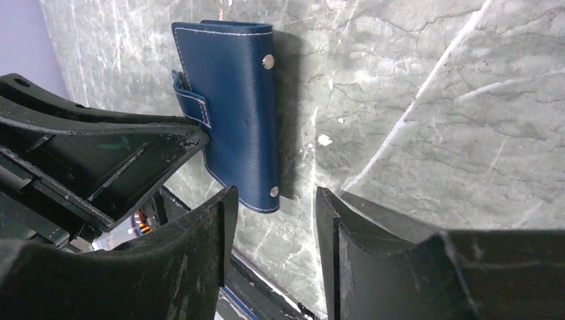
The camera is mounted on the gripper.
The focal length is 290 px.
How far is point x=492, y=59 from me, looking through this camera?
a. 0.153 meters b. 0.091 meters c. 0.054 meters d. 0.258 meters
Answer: b.
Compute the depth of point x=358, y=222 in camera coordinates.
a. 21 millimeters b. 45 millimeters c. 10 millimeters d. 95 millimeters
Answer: d.
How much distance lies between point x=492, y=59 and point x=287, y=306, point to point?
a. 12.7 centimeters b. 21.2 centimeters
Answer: b.
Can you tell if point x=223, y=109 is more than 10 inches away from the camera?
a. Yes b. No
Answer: b.
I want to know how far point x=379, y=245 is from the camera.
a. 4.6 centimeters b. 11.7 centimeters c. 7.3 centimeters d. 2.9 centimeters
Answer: c.
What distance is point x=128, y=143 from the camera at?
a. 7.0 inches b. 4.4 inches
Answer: a.
